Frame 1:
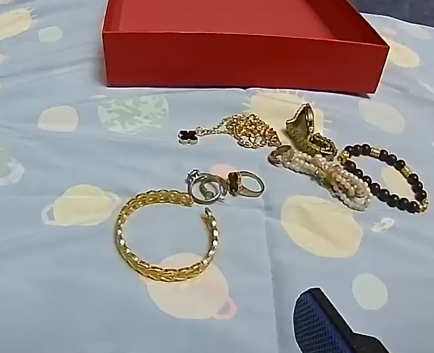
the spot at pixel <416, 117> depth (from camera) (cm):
34.9
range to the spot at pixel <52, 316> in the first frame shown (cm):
18.0
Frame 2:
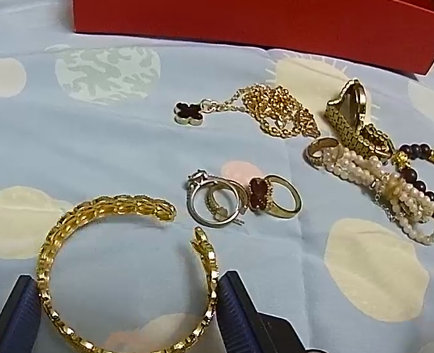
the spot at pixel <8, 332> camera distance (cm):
8.1
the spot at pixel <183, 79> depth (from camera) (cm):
20.1
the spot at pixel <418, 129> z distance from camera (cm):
22.9
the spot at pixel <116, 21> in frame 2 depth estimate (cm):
20.9
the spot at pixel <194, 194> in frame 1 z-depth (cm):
25.1
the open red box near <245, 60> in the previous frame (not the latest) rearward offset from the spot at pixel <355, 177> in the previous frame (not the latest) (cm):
5.3
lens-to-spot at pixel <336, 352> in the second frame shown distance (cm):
13.4
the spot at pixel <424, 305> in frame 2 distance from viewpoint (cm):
15.5
